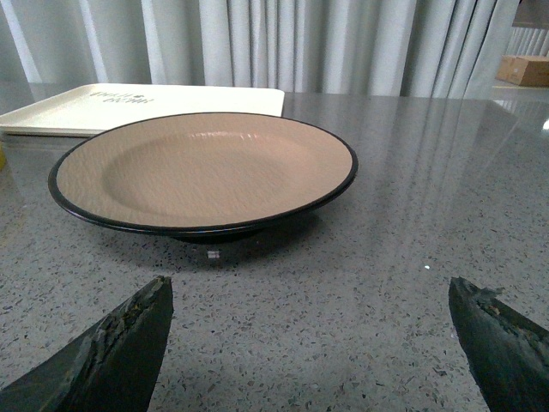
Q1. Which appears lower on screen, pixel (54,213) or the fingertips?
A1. The fingertips.

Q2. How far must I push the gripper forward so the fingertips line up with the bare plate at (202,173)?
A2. 19.9 cm.

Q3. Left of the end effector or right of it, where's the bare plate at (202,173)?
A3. Left.

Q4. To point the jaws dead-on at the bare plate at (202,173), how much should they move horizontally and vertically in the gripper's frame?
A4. 7.2 cm to the left; 5.3 cm down.

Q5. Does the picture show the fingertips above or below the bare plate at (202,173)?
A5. Below.

